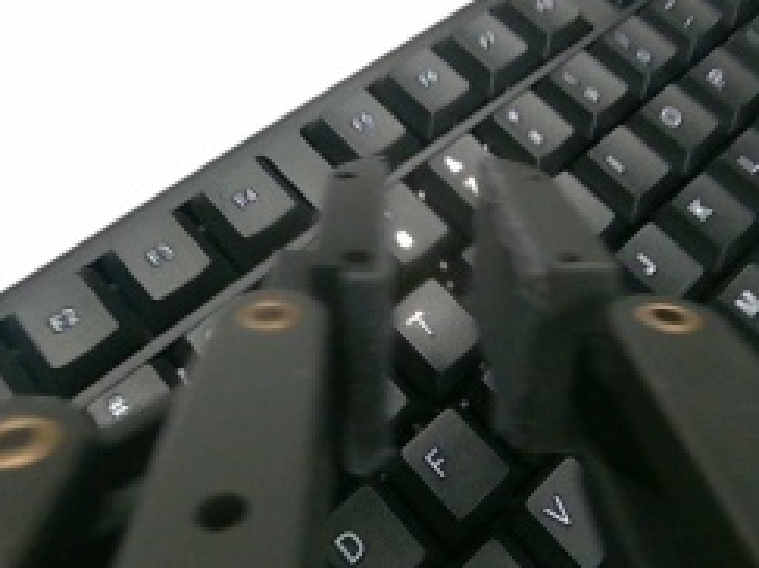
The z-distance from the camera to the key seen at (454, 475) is 10.8 centimetres.
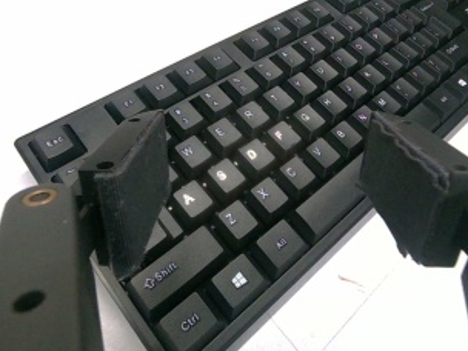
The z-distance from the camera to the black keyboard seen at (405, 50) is 21.5 centimetres.
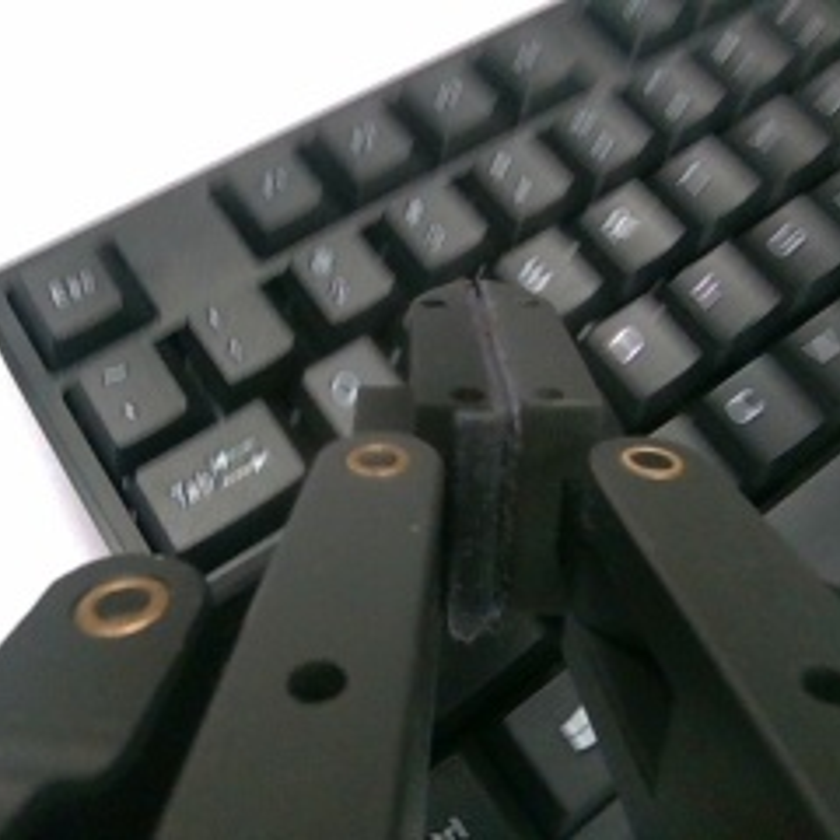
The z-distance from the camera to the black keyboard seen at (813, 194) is 13.8 centimetres.
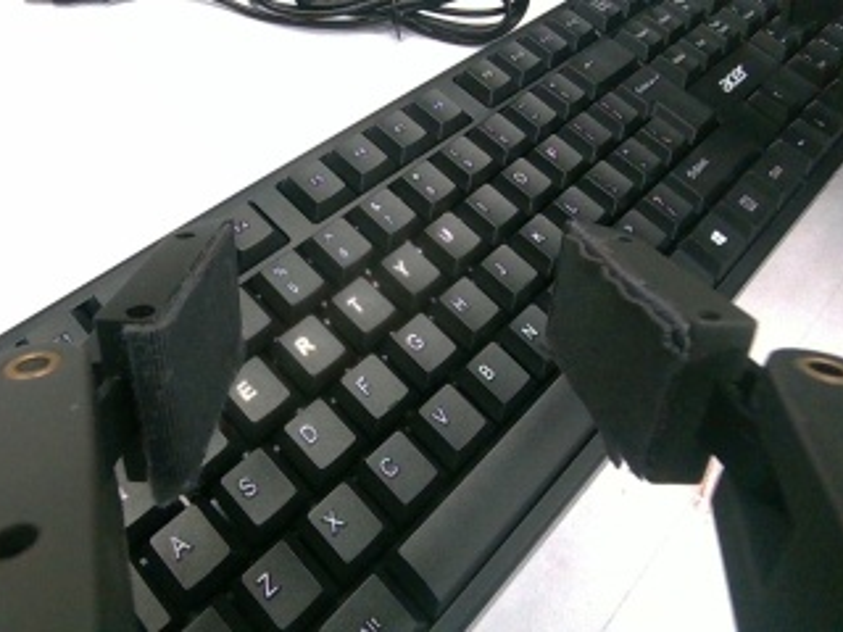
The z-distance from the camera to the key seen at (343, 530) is 12.9 centimetres.
